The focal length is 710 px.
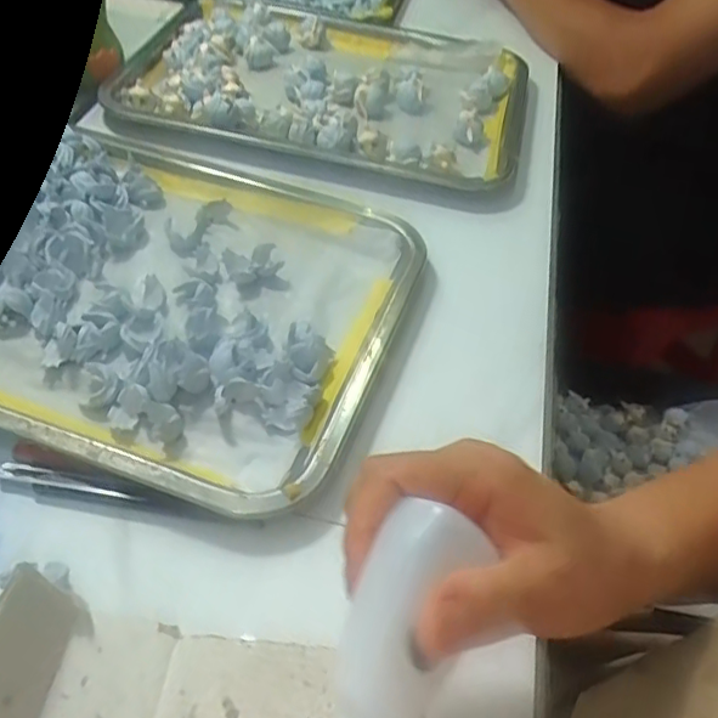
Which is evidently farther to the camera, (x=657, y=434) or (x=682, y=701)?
(x=657, y=434)

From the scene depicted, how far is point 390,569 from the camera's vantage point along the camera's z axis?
0.217m

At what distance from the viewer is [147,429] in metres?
0.381

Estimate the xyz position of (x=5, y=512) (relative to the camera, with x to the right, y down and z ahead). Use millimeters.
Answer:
(-172, 74, 346)

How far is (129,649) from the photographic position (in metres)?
0.306

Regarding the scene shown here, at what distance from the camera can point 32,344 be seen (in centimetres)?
41.3

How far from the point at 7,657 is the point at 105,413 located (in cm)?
14.2

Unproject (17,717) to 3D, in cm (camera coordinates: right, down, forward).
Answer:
(-13.1, 13.8, 27.4)

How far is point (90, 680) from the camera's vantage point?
295 millimetres

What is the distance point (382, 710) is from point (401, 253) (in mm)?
337

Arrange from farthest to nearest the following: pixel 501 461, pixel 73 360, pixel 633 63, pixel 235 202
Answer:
pixel 633 63, pixel 235 202, pixel 73 360, pixel 501 461

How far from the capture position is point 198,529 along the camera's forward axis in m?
0.348

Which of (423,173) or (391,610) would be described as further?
(423,173)

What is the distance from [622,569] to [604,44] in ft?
2.250

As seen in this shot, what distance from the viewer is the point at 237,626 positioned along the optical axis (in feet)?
1.085

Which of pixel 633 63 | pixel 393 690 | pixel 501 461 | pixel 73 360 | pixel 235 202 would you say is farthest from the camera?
pixel 633 63

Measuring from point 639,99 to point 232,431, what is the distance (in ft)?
2.424

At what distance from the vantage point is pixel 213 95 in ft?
1.943

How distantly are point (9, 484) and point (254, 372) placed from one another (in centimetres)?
13.7

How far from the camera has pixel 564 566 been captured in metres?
0.230

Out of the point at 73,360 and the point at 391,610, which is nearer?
the point at 391,610

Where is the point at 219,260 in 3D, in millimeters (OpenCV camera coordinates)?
(-93, -66, 472)

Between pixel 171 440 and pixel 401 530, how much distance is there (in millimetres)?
194
